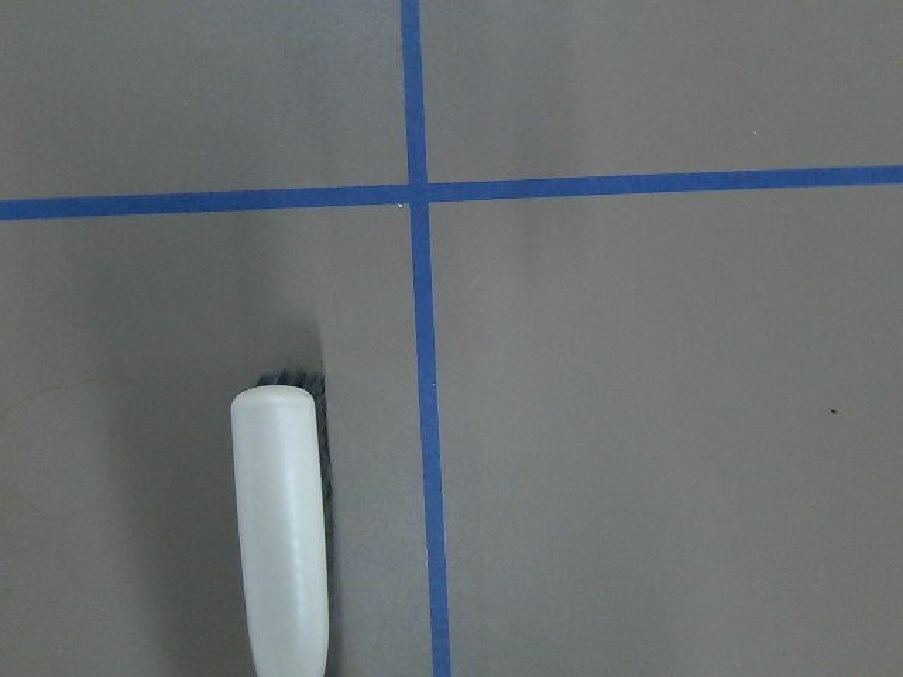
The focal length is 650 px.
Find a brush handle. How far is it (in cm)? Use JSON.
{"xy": [274, 416], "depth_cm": 29.3}
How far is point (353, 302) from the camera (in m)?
0.347
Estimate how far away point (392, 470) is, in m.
0.355
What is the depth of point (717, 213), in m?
0.357
